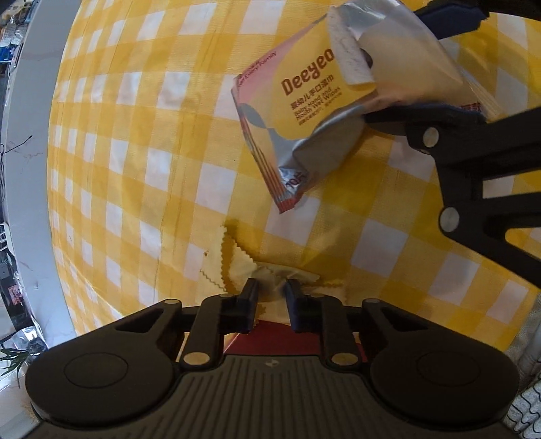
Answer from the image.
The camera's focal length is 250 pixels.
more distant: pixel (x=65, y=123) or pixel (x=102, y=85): Pixel (x=65, y=123)
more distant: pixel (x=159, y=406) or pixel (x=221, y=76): Pixel (x=221, y=76)
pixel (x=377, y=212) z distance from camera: 0.14 m
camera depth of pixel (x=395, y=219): 0.14 m
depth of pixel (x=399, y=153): 0.13 m
